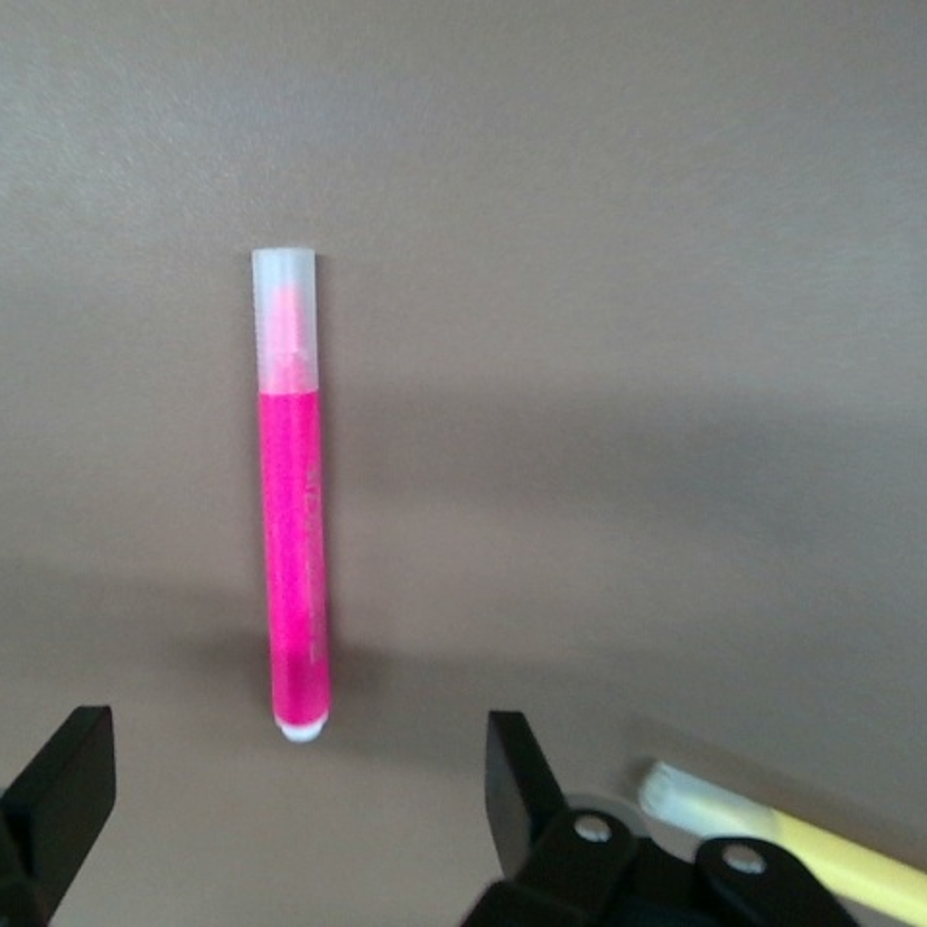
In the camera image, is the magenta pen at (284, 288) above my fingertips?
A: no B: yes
B
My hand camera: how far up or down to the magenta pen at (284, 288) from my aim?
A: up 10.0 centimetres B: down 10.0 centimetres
A
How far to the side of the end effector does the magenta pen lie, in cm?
left 0.6 centimetres
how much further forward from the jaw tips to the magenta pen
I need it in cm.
3.1 centimetres
